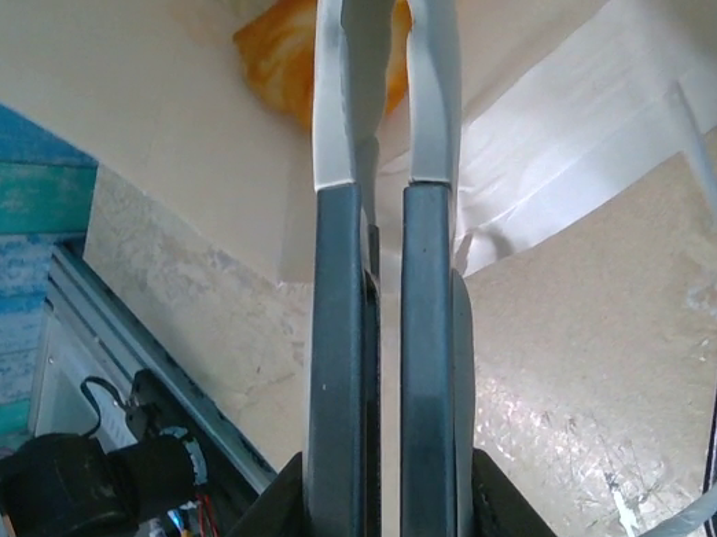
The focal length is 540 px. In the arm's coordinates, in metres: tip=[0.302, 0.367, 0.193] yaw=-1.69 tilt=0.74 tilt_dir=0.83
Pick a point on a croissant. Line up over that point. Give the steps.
Croissant: at (274, 43)
Where the gripper would land: (636, 338)
Error right in the image: about -0.121 m
Error up in the image: about 0.128 m
Image right, in the arm's axes = (cos(yaw), sin(yaw)) = (cos(-1.69), sin(-1.69)) = (-0.119, -0.993)
Image up, in the arm's axes = (-sin(yaw), cos(yaw)) = (0.993, -0.119)
Move = error right * image right + error up * image up = -0.121 * (-0.119, -0.993) + 0.128 * (0.993, -0.119) = (0.142, 0.105) m
Goal = tip + move = (0.302, 0.367) + (0.142, 0.105) = (0.444, 0.472) m
Length of the move = sqrt(0.142^2 + 0.105^2) = 0.177 m
Lined up before the move (within 0.02 m)? 0.177 >= 0.02, so no
